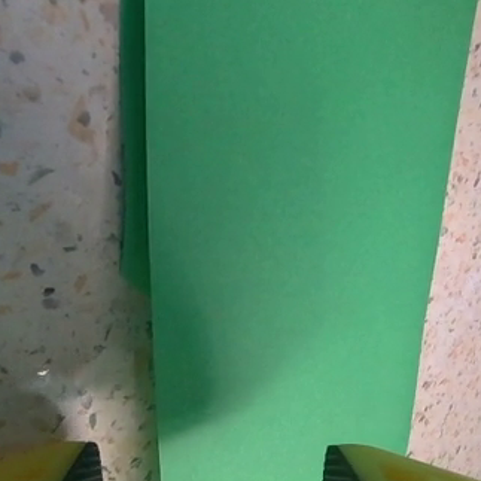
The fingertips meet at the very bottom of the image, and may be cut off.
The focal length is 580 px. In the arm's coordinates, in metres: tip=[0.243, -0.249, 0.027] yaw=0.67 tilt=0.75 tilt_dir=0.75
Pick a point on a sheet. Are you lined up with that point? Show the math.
Sheet: pixel (301, 200)
Where the gripper would land, going straight down: (146, 418)
Error right in the image ≈ 0.039 m
Error up in the image ≈ 0.033 m
Image right, in the arm's axes = (cos(yaw), sin(yaw)) = (cos(0.67), sin(0.67)) = (0.784, 0.621)
Image up, in the arm's axes = (-sin(yaw), cos(yaw)) = (-0.621, 0.784)
Move = error right * image right + error up * image up = 0.039 * (0.784, 0.621) + 0.033 * (-0.621, 0.784) = (0.010, 0.050) m
Target = tip + move = (0.243, -0.249) + (0.010, 0.050) = (0.253, -0.199) m
Length of the move = sqrt(0.010^2 + 0.050^2) = 0.051 m
Lined up (within 0.02 m)? 0.051 >= 0.02, so no
